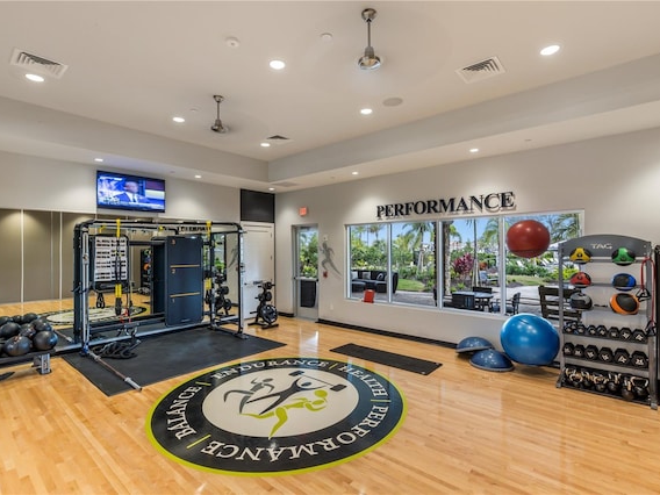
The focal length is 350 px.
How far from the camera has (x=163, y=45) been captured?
10.9ft

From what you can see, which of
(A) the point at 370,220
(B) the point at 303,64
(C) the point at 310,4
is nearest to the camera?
(C) the point at 310,4

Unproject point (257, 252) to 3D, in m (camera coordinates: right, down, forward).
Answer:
(-1.78, 0.13, 8.55)

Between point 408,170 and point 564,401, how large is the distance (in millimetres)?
4269

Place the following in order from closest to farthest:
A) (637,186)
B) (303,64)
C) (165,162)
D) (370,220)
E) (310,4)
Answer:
(310,4), (303,64), (637,186), (165,162), (370,220)

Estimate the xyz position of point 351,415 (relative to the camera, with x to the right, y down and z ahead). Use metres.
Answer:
(0.21, 1.71, 3.58)

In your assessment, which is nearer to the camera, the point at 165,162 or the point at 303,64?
the point at 303,64

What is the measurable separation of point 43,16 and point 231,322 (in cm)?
546

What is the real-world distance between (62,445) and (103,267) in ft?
12.3

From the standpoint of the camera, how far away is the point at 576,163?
4.93m

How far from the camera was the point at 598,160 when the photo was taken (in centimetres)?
478

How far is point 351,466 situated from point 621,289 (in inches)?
149

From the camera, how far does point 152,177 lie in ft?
22.2

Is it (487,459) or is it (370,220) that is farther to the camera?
(370,220)

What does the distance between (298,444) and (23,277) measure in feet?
19.1

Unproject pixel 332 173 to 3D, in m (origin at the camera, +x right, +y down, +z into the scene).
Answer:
(0.05, -1.43, 6.85)

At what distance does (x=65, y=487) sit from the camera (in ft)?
8.12

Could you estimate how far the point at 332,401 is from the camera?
3878 mm

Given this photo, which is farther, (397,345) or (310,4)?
(397,345)

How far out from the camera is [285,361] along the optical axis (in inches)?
204

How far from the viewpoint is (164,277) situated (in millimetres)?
6931

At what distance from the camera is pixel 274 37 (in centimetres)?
322

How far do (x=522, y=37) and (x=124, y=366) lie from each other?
613cm
